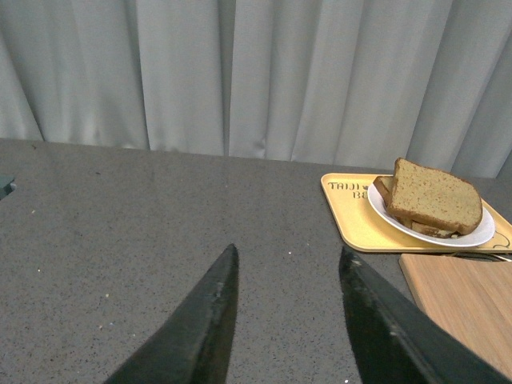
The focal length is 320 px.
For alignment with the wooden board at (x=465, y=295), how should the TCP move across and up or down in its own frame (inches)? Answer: 10.4 in to the right, 9.9 in down
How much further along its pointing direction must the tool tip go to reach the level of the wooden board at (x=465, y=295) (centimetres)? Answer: About 21.3 cm
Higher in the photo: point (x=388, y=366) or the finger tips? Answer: The finger tips
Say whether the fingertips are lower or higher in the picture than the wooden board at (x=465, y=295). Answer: Higher
